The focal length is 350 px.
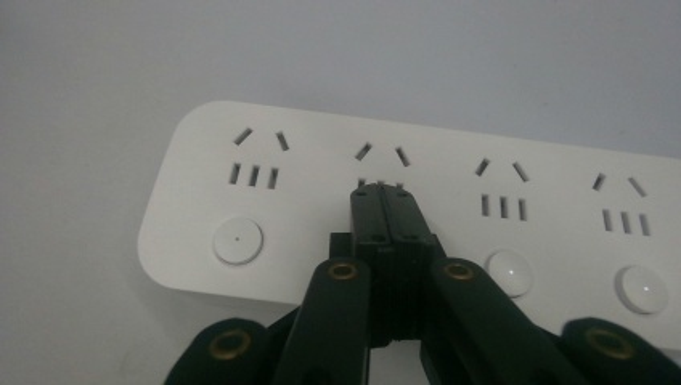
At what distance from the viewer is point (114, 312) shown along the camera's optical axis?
0.411ft

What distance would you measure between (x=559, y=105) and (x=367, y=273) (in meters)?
0.160

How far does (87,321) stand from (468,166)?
146 millimetres

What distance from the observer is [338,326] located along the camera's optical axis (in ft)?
0.180

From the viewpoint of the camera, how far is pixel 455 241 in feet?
0.365

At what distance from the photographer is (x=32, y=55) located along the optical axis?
0.166 meters

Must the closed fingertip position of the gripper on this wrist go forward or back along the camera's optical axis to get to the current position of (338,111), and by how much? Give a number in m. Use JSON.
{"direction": "forward", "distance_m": 0.052}

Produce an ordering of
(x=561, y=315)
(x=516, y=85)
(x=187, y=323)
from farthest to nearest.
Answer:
1. (x=516, y=85)
2. (x=187, y=323)
3. (x=561, y=315)

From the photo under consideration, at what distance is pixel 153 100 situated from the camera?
0.160 m

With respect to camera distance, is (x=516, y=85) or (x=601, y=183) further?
(x=516, y=85)

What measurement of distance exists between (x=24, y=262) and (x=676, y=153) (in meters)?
0.287

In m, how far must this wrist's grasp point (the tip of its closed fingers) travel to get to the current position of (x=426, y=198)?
0.021

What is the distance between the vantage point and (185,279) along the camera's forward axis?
102 millimetres

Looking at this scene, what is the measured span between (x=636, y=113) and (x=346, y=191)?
164mm

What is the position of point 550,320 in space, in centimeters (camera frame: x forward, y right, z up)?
(10.4, 6.3, -3.8)

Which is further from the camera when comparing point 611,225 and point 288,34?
point 288,34

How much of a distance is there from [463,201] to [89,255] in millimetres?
139

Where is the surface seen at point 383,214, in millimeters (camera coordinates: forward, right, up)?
(84, 10, -5)

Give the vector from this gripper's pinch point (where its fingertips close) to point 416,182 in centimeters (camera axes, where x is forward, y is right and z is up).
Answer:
(0.6, 1.7, 1.0)

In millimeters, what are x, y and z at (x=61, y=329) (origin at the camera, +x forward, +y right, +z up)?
(122, -98, -48)

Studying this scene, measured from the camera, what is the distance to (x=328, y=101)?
6.54 inches

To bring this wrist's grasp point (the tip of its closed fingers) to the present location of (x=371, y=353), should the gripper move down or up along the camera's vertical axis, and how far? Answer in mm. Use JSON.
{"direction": "down", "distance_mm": 49}

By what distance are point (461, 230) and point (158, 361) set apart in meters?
0.113

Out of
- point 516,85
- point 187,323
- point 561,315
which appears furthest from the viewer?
point 516,85

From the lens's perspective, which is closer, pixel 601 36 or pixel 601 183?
pixel 601 183

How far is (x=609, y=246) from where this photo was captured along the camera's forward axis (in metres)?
0.114

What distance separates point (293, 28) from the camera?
0.183 meters
